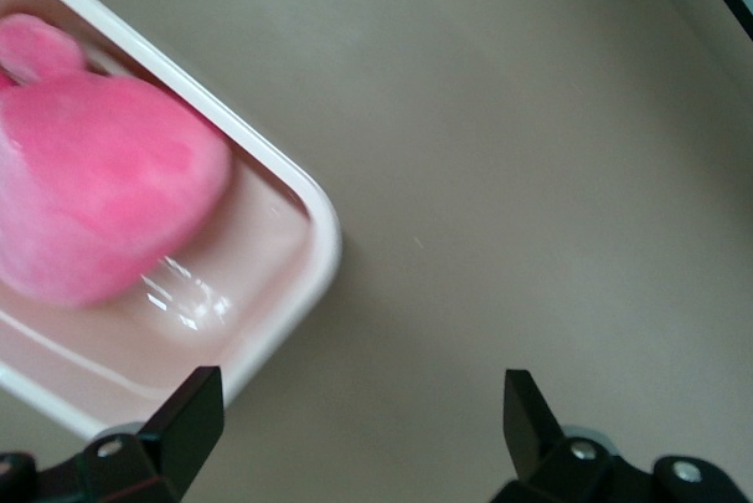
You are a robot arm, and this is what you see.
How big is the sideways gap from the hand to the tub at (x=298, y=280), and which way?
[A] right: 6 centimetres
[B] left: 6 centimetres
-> [B]
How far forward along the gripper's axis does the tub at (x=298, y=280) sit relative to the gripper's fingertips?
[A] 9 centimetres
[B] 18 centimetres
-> [B]
